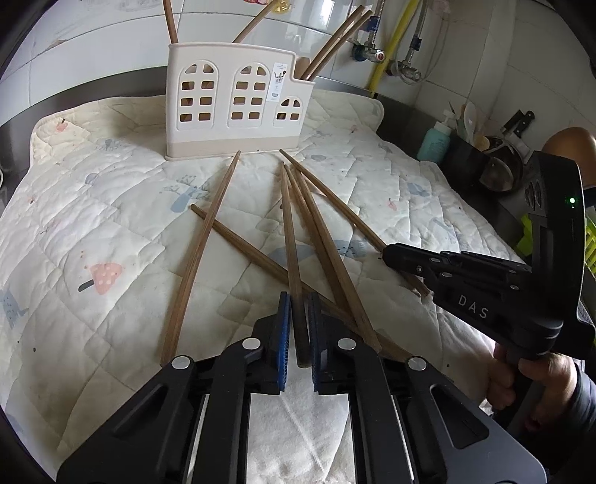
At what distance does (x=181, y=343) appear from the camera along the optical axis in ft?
0.34

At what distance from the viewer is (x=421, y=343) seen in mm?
132

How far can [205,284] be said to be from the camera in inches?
5.24

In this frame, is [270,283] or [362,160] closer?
[270,283]

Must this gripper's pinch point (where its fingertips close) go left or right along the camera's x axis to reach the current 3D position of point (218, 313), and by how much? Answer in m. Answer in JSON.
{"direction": "left", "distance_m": 0.047}

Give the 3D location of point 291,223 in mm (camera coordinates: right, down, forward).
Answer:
(-7, -14, 182)

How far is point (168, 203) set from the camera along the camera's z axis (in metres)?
0.18

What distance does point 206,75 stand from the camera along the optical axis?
18.2cm

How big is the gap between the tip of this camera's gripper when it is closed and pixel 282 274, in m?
0.03

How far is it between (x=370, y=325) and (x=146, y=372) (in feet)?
0.42

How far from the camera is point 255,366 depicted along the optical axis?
7.1 cm

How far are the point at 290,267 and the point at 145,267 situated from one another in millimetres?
98

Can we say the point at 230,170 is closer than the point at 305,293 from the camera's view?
No

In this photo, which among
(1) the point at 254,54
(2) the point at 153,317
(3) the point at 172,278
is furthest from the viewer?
(1) the point at 254,54

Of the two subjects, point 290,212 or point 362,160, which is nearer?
point 290,212

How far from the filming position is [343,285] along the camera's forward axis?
145 mm

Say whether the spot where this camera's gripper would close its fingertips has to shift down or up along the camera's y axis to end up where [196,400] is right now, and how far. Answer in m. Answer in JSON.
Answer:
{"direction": "down", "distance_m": 0.018}

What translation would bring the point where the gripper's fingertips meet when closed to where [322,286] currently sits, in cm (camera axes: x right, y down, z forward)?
(1.5, -0.4, 2.2)

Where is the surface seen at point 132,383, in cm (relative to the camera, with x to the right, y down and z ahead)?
(-8.6, 7.3, 7.6)

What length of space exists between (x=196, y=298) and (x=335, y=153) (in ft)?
1.00

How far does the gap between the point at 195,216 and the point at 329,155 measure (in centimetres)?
23.6

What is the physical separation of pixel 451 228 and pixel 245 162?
278 mm

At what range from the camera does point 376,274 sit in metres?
0.17

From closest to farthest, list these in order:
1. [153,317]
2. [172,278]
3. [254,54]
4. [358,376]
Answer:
[358,376], [153,317], [172,278], [254,54]

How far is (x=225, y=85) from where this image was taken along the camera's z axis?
0.20m

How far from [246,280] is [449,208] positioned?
324mm

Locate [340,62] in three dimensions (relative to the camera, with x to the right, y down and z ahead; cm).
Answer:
(9.0, -39.9, 39.4)
